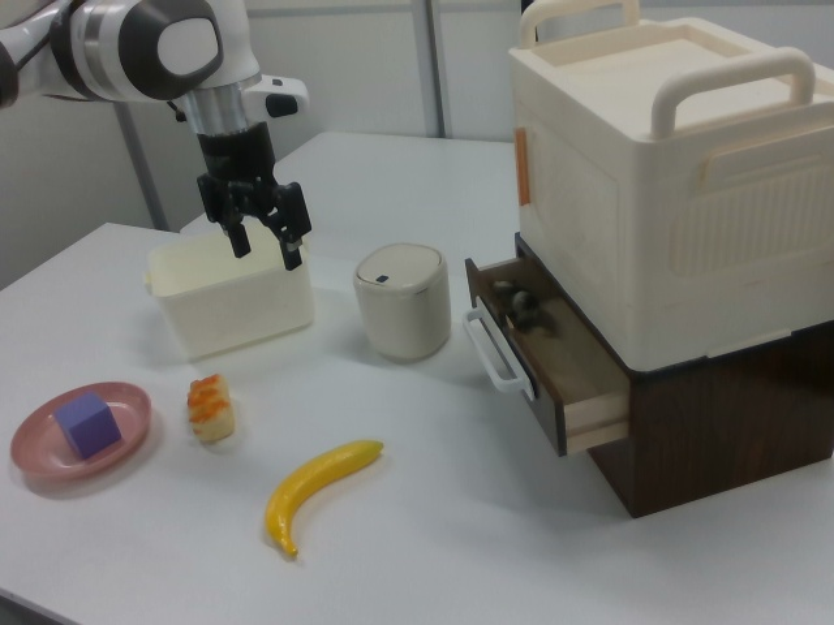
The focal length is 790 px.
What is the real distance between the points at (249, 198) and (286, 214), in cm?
4.9
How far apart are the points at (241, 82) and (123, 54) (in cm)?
13.6
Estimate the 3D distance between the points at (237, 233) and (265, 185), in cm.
10.9
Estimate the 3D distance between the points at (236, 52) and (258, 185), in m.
0.14
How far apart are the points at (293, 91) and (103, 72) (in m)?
0.19
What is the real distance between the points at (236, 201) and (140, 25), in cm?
24.7
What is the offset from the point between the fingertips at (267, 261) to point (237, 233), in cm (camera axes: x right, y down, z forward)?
-3.7, -3.3, 0.8
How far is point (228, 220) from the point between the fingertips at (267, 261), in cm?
6.5
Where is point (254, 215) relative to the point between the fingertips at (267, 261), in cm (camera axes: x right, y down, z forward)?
-0.6, -4.8, -4.8
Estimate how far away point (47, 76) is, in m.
0.74
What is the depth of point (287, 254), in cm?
89.7
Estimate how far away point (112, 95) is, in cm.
73.6
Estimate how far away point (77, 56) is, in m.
0.71
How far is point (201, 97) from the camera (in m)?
0.80
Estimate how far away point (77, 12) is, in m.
0.71
